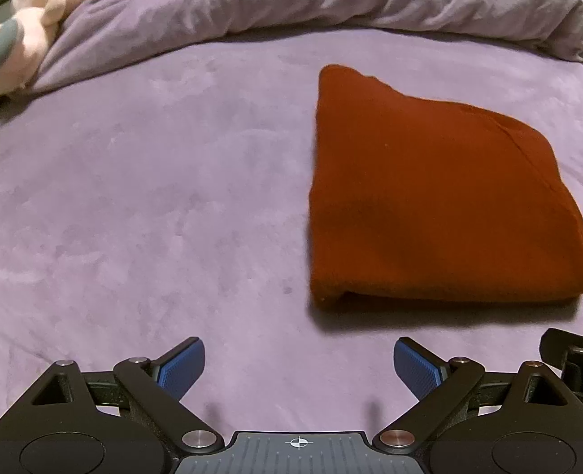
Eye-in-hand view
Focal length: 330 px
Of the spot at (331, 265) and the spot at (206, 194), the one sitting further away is the spot at (206, 194).
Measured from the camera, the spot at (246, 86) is 42.1 centimetres away.
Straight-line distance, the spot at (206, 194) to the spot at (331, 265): 15.5 centimetres.
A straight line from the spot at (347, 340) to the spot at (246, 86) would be 36.1 centimetres long.
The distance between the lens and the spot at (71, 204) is 31.6 centimetres.
